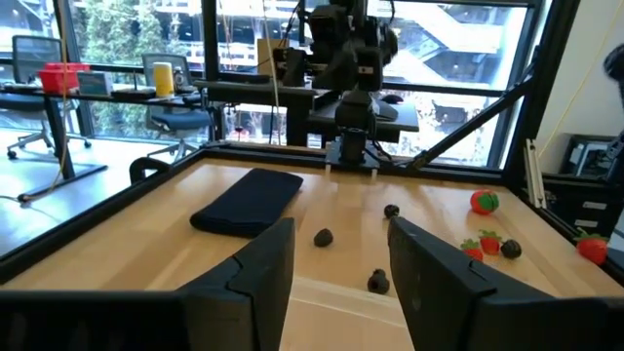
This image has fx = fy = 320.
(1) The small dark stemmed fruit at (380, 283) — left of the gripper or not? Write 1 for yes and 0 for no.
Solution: 0
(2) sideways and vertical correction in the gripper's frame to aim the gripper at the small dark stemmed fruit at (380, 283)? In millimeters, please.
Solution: right 65 millimeters, then down 180 millimeters
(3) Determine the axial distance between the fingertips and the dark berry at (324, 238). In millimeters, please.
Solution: 300 millimeters
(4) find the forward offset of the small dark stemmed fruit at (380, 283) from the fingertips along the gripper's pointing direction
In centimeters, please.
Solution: 20.2 centimeters
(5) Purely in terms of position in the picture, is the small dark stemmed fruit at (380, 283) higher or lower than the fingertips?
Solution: lower
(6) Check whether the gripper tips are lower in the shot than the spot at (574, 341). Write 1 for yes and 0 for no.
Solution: 0
